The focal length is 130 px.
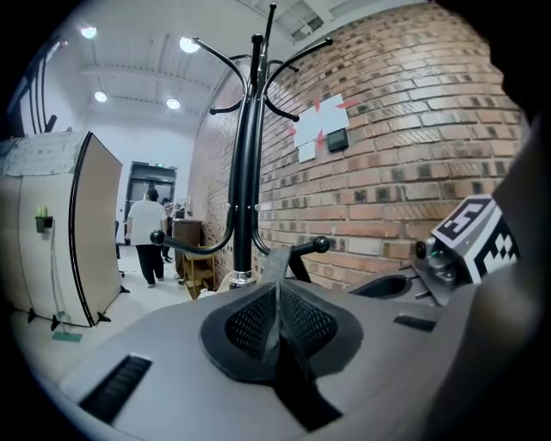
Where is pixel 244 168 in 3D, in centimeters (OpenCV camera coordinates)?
(-5.7, -8.8, 21.3)

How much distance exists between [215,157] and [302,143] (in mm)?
1581

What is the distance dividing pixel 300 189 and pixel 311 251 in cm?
49.2

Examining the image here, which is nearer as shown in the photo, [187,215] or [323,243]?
[323,243]

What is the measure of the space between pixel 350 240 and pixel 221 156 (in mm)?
1687

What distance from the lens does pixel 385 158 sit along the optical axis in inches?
13.49

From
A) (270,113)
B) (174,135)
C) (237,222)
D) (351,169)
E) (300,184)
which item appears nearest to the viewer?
(237,222)

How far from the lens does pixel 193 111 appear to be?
11.624 ft

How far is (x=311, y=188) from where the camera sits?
0.567 m

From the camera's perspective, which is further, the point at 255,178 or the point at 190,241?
the point at 190,241

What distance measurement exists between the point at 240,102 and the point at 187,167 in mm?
4911

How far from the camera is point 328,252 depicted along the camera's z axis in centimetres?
49.5

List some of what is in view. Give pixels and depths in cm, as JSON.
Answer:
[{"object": "grey strap", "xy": [276, 259], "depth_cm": 15.5}, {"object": "peg", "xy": [320, 245], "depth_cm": 14.9}]

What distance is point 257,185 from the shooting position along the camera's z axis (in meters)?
0.216

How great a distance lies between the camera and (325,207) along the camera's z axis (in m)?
0.517

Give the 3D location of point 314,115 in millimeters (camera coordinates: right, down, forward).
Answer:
(190, -523, 541)

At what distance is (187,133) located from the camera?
3652 mm

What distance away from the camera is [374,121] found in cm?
35.0
